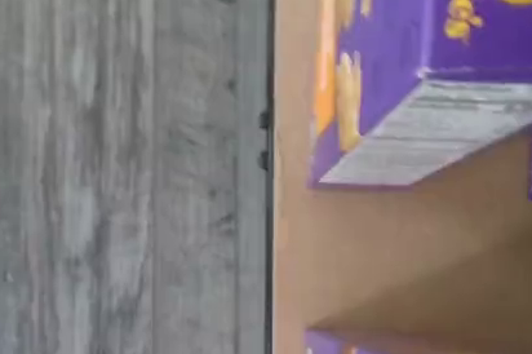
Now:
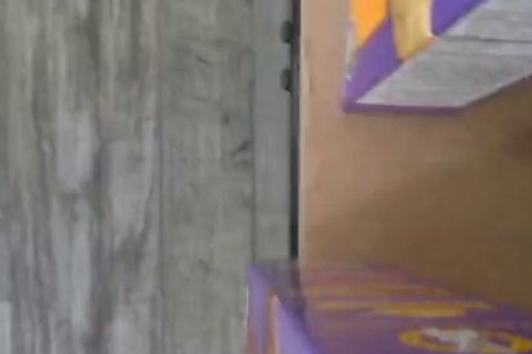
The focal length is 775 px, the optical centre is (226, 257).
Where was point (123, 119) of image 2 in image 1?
[121, 193]
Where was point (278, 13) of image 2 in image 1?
[257, 103]
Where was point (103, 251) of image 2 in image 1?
[102, 310]
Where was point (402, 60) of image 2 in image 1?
[344, 151]
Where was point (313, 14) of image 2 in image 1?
[283, 107]
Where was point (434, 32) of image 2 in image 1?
[360, 133]
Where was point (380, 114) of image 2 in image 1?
[341, 191]
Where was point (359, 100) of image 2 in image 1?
[321, 179]
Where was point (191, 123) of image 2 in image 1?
[182, 197]
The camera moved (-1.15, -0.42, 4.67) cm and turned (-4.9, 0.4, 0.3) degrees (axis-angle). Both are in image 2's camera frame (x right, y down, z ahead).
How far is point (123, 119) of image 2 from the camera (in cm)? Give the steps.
Same point in image 1: (121, 193)
Lens distortion: small
With the camera's turn undone = (121, 193) rotated by (4.9, -0.4, -0.3) degrees = (114, 126)
Parallax in x = 114 - 123 = -9 px, too small to triangulate
Depth by eye: about 39.1 cm
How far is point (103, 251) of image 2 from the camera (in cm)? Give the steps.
Same point in image 1: (102, 310)
Lens distortion: small
With the camera's turn undone = (102, 310) rotated by (4.9, -0.4, -0.3) degrees = (97, 244)
Parallax in y = 244 - 251 = -7 px, too small to triangulate
Depth by eye: about 39.4 cm
